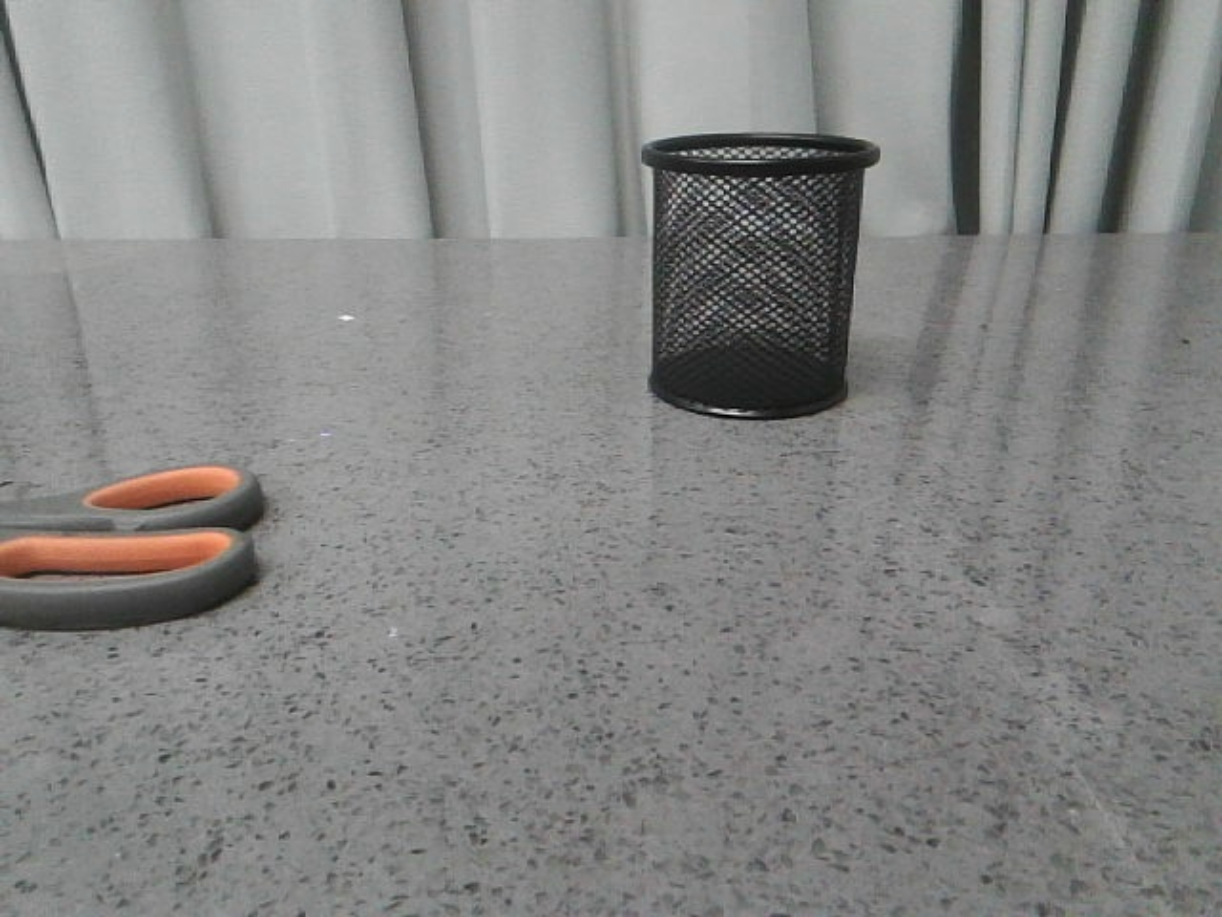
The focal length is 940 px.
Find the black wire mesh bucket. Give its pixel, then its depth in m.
(751, 256), 0.334 m
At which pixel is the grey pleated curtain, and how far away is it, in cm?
(123, 121), 64.1 cm
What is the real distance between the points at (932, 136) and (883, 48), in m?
0.07
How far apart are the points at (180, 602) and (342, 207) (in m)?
0.49
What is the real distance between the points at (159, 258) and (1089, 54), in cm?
67.6
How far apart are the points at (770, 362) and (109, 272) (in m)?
0.55
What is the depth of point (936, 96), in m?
0.67
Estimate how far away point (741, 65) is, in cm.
62.5
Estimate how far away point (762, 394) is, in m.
0.35
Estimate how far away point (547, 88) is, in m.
0.64
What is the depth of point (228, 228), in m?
0.71
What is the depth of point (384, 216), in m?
0.67
